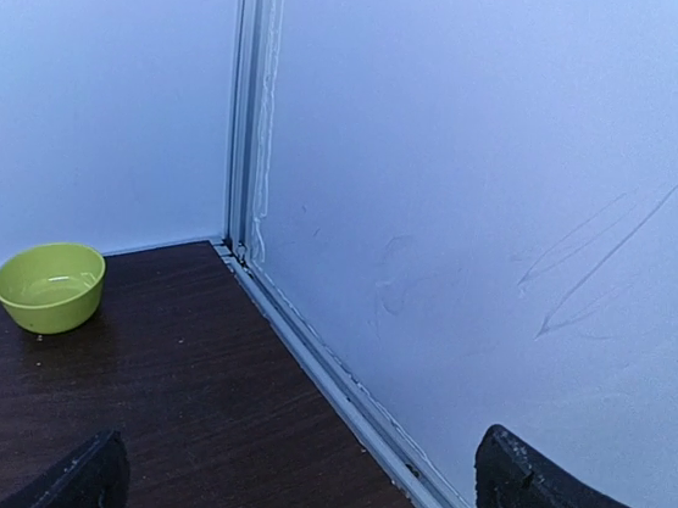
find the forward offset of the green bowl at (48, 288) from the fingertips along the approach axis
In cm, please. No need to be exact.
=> 26
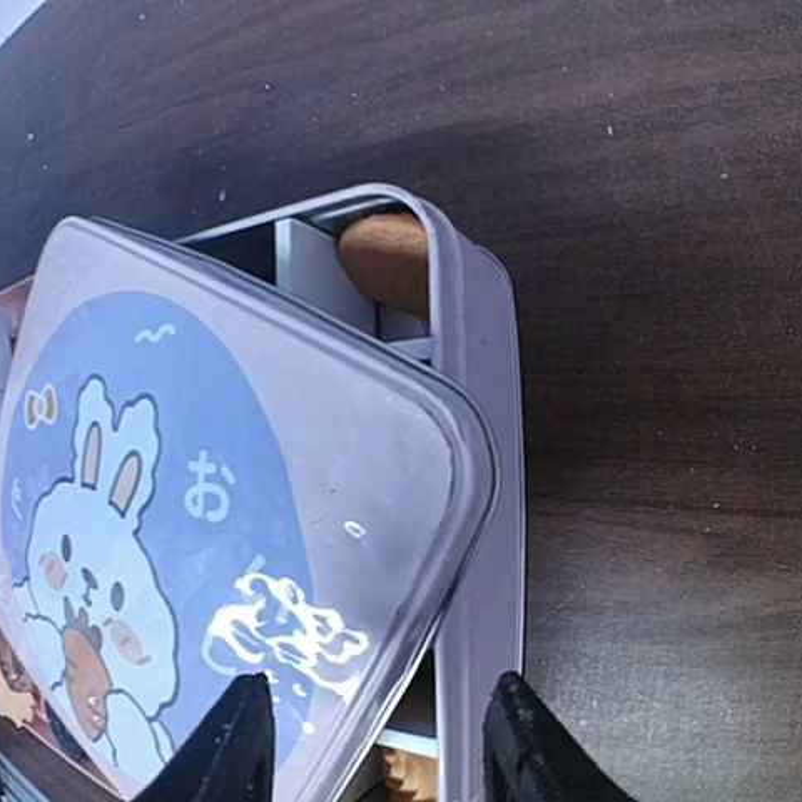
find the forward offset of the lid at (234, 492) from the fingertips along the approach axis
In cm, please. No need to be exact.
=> 5
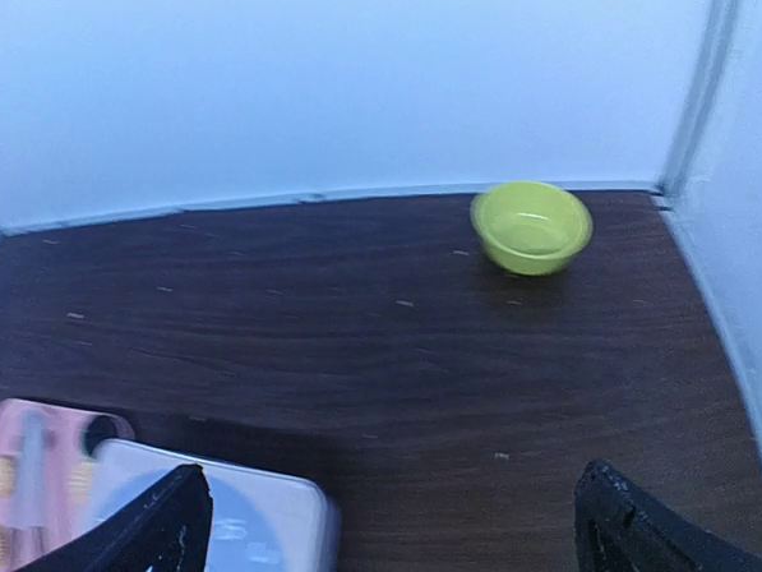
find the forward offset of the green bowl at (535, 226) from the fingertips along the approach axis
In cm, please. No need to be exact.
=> 37
